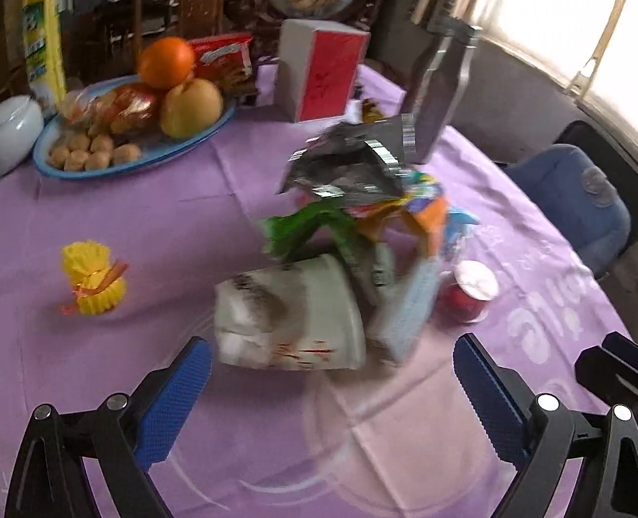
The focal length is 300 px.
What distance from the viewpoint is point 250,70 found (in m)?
0.376

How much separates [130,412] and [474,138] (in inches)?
56.12

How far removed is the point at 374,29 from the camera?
128.8 cm

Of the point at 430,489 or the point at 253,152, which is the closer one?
the point at 430,489

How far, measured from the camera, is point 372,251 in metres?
0.207

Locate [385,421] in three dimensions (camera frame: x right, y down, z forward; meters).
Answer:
(0.044, 0.111, 0.184)

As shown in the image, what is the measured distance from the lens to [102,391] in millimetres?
155

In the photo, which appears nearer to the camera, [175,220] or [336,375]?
[336,375]

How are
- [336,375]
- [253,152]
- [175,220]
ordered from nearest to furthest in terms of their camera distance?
[336,375] → [175,220] → [253,152]

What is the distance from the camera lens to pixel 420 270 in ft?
0.676

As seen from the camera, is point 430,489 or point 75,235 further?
point 75,235

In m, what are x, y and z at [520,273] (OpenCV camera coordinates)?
(0.231, 0.017, 0.297)

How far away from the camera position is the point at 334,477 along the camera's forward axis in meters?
0.155

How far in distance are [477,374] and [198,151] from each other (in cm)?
35.0

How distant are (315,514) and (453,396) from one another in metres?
0.134

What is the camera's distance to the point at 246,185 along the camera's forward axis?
0.301 m

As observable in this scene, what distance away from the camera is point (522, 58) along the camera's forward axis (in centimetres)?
78.1

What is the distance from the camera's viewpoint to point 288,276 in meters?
0.201

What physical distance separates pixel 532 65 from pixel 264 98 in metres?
1.052

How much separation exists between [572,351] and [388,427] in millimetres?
241

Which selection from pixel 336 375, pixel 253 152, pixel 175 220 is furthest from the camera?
pixel 253 152

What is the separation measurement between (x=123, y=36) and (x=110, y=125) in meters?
4.002

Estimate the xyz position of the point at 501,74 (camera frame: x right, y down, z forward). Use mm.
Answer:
(729, -746, 898)
